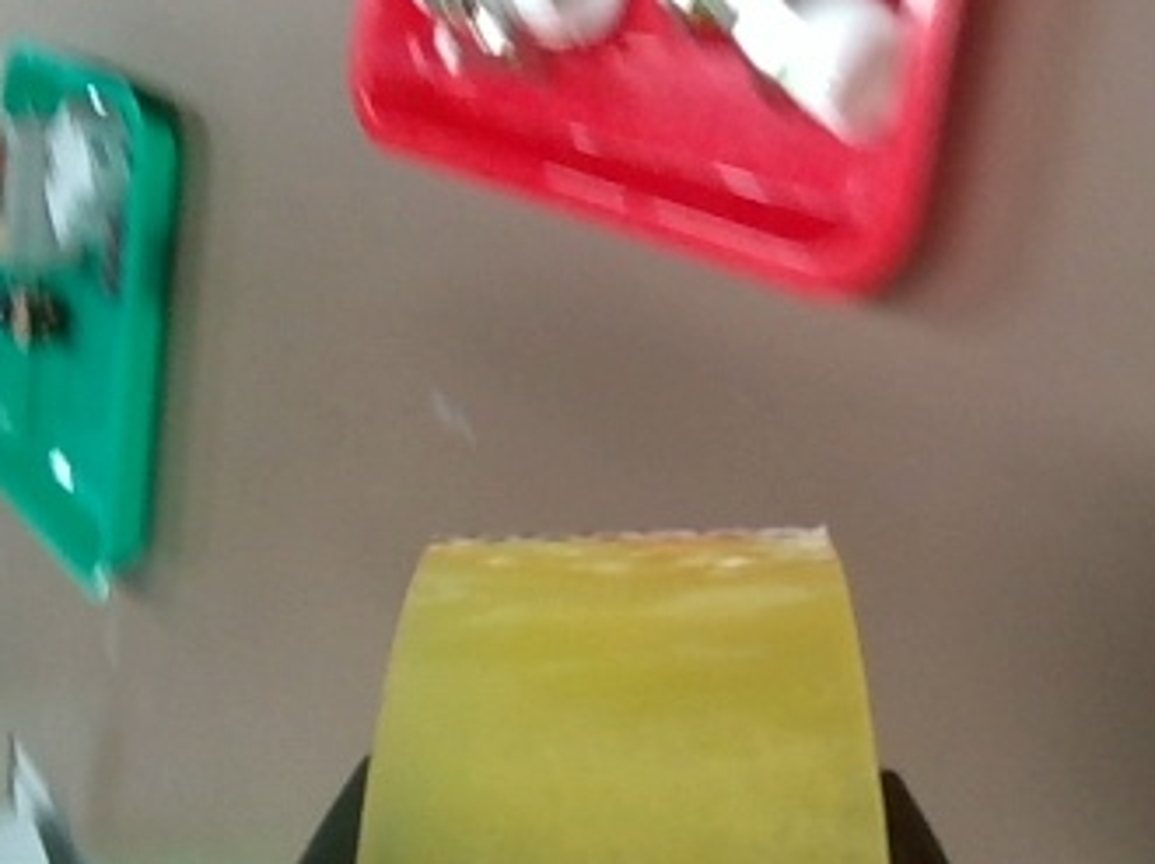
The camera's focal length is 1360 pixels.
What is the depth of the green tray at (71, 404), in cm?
93.0
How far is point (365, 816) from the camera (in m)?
0.131
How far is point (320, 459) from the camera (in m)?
0.720
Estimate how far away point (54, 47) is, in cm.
97.6
